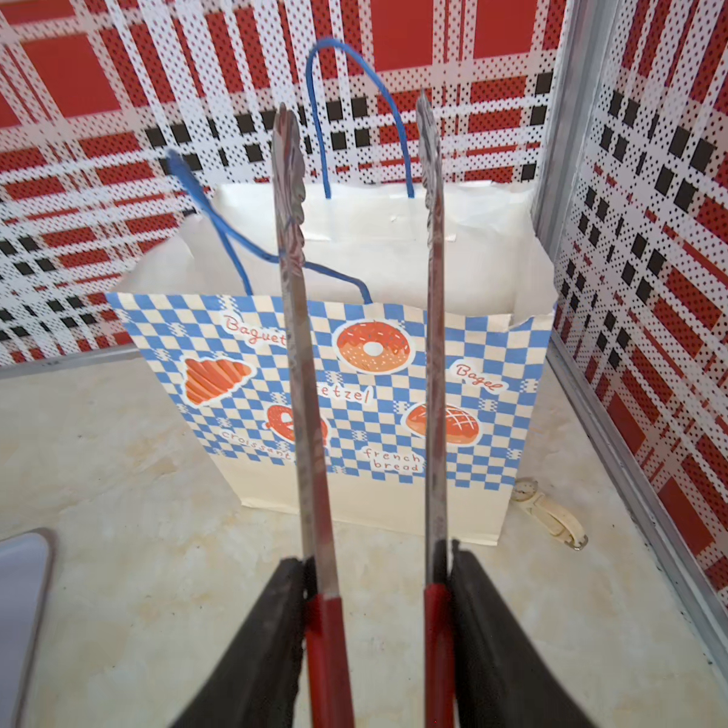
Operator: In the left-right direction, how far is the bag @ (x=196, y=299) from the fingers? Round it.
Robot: Left by 11 centimeters
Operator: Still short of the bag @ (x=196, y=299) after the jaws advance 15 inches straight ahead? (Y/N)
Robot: N
